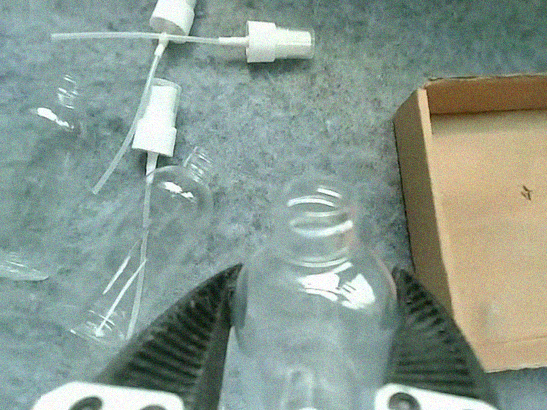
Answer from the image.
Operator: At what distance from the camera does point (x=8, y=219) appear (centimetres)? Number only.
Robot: 22.0
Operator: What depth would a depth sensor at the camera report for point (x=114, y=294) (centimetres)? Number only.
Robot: 21.9
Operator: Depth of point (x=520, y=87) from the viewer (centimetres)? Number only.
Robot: 22.4
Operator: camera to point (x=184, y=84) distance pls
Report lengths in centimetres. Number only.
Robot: 24.0
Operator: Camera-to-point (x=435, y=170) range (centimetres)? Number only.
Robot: 20.1
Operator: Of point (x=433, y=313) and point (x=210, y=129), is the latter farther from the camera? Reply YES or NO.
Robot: YES
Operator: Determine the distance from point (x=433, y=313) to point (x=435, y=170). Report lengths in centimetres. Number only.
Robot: 11.7
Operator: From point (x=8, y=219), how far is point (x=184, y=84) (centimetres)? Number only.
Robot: 12.8
